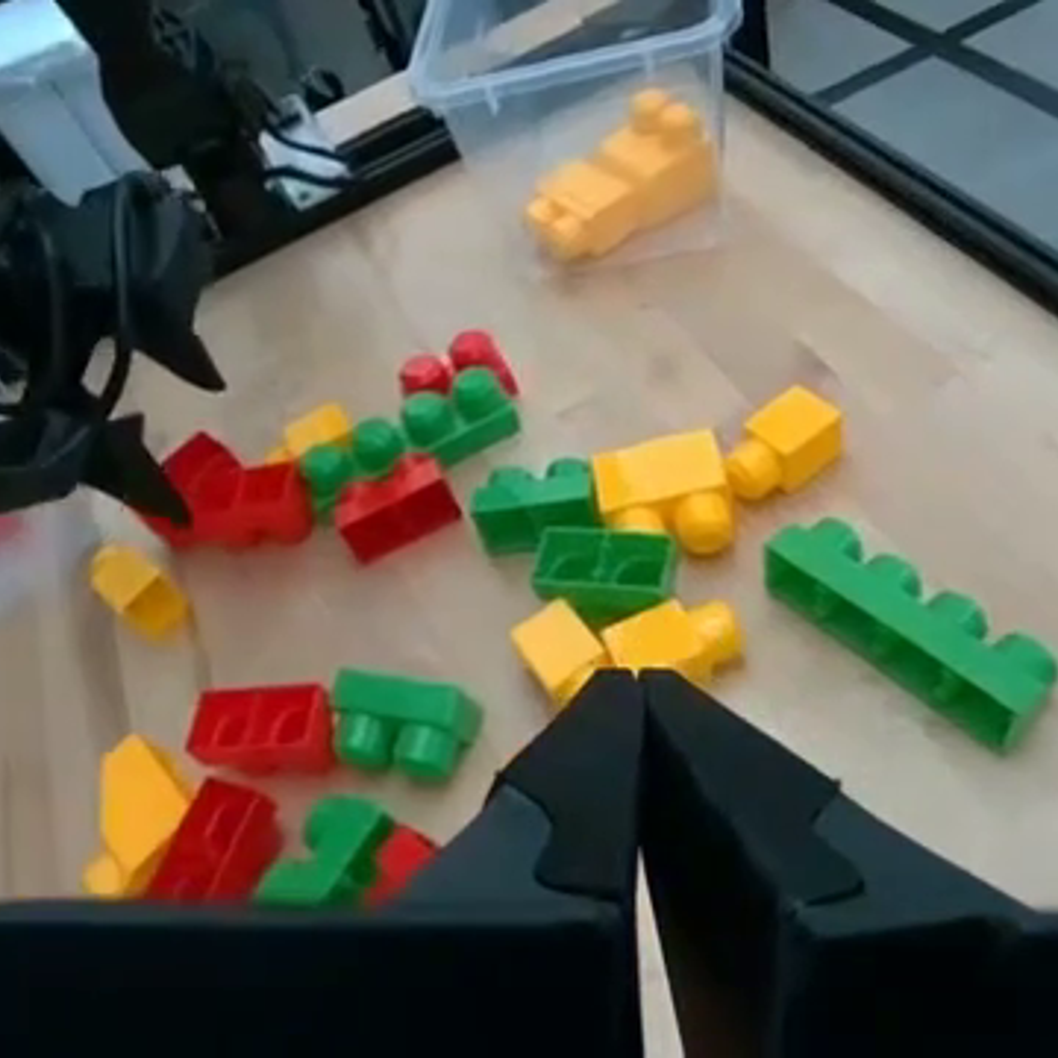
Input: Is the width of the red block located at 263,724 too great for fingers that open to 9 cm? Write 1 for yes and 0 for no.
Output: 0
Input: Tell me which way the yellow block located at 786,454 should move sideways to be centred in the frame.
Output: left
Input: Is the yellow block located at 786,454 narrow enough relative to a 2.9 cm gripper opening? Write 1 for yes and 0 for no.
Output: 0
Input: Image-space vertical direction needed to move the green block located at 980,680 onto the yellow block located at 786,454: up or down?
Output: up
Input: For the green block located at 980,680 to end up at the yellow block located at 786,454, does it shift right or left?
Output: left
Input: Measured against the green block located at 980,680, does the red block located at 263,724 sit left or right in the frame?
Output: left
